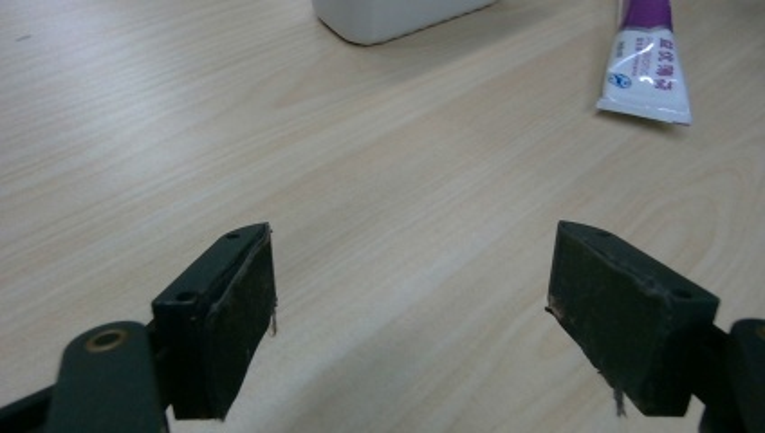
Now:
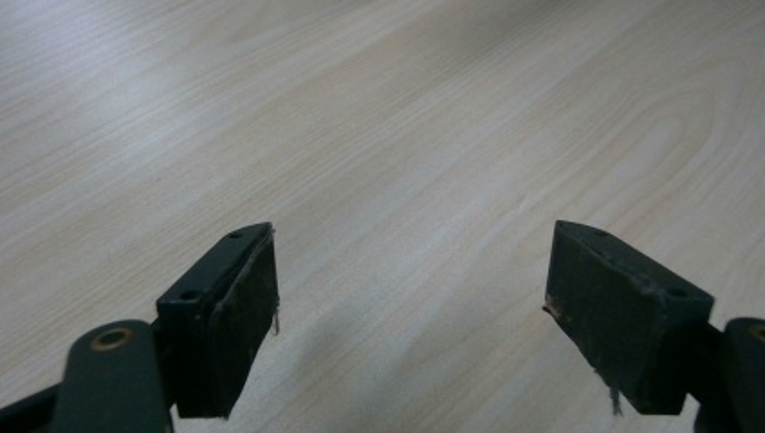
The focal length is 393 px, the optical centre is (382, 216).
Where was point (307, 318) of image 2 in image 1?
[344, 398]
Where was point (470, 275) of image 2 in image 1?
[498, 365]
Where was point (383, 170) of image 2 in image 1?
[417, 251]
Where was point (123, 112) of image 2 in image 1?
[169, 169]
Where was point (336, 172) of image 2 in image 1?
[373, 249]
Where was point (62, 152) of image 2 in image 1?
[108, 204]
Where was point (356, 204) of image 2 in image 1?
[391, 284]
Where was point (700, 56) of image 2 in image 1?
[702, 165]
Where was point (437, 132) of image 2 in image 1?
[467, 217]
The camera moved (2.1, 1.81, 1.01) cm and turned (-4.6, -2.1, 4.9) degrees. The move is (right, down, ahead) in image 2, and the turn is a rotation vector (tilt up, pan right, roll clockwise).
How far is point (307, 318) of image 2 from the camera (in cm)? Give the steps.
In image 1: (344, 398)
Lens distortion: small
Without the rotation = (344, 398) rotated by (4.6, 2.1, -4.9) degrees = (373, 363)
Disparity in x = 373 − 307 = 66 px
Pixels from centre = 373 − 382 = -9 px
Depth = (focal length × move right − pixels from centre × move ahead) ÷ disparity = (393 × 2.1 − (-9) × 1.01) ÷ 66 = (825.3 − (-9.09)) ÷ 66 = 834.39 ÷ 66 = 12.6 cm
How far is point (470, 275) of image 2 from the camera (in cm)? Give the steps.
In image 1: (498, 365)
Lens distortion: small
Without the rotation = (498, 365) rotated by (4.6, 2.1, -4.9) degrees = (521, 321)
Disparity in x = 521 − 470 = 51 px
Pixels from centre = 521 − 382 = 139 px
Depth = (focal length × move right − pixels from centre × move ahead) ÷ disparity = (393 × 2.1 − 139 × 1.01) ÷ 51 = (825.3 − 140.39) ÷ 51 = 684.91 ÷ 51 = 13.4 cm
